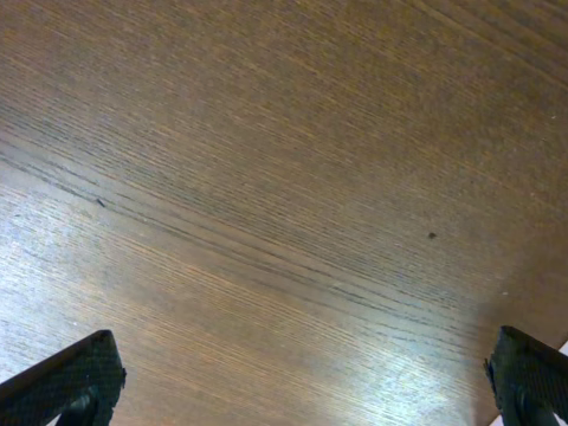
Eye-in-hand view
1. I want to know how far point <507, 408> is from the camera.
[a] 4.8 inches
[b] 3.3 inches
b
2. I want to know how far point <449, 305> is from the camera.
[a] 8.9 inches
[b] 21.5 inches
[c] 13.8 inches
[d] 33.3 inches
a
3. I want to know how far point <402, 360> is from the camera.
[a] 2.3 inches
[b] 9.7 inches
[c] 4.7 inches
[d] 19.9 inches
b
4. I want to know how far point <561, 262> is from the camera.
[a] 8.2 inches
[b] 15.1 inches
a
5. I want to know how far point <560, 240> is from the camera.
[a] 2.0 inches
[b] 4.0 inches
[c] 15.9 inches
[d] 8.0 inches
d
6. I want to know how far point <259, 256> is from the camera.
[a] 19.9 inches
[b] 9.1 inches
b
